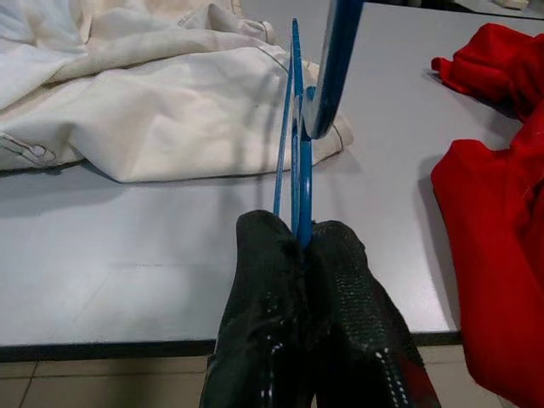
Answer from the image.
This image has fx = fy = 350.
Prompt: For this image, determine the depth of the surface at (241, 208).
Response: 219 mm.

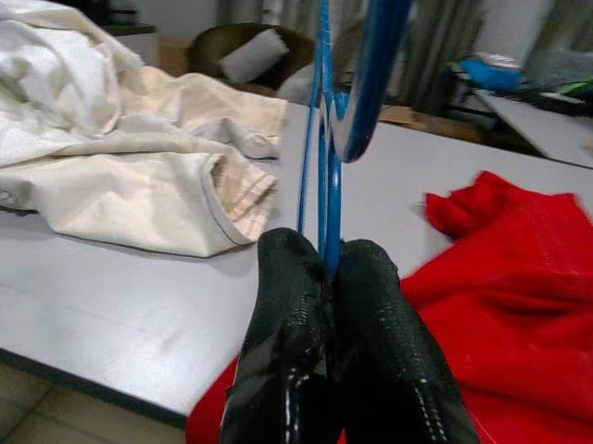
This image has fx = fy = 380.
Prompt: For this image, determine the depth of the surface at (41, 289).
Response: 266 mm.

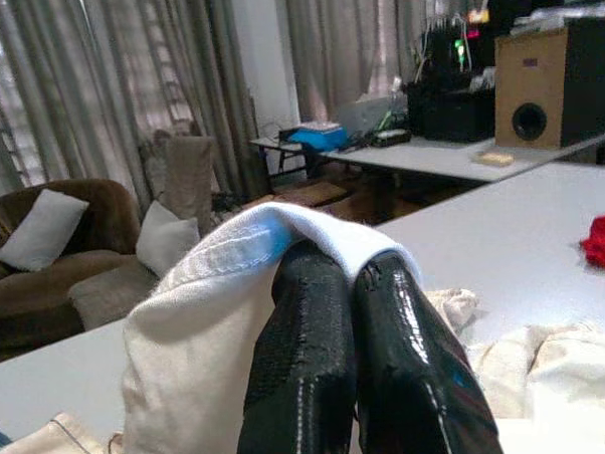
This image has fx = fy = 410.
Prompt: For this image, determine the depth of the surface at (150, 374).
Response: 124 mm.

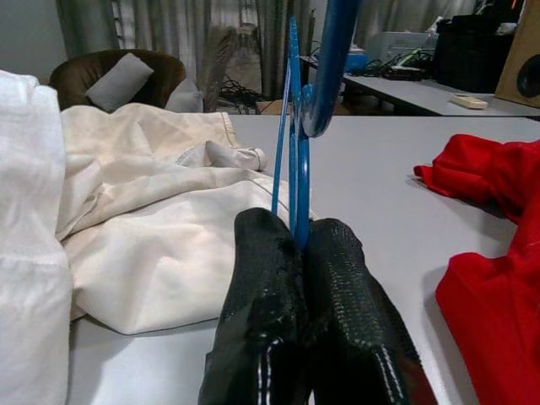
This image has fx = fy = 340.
Prompt: For this image, determine the depth of the surface at (441, 224).
Response: 362 mm.

